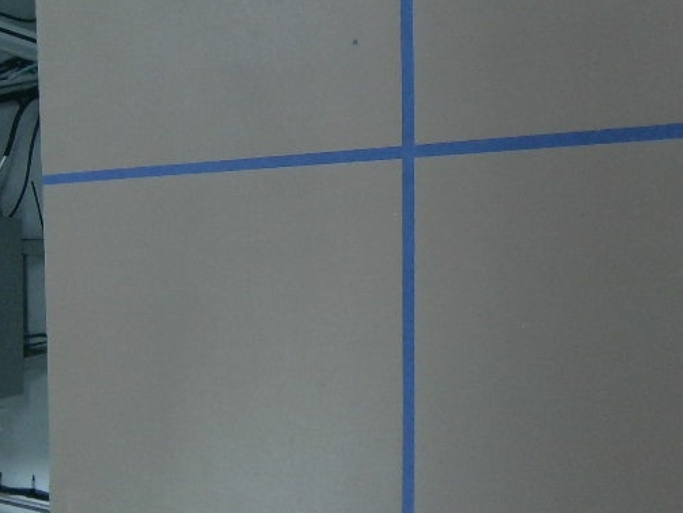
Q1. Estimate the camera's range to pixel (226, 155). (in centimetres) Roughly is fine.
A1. Somewhere near 55 centimetres.

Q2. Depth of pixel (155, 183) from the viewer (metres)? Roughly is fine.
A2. Around 0.58 metres.

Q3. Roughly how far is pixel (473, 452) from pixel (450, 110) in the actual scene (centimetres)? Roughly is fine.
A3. About 26 centimetres apart.

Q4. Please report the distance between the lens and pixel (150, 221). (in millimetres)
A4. Looks like 587 millimetres.

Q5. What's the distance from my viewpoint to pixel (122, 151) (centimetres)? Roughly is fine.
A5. It's 60 centimetres away.

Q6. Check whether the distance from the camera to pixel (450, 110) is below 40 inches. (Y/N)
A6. Y

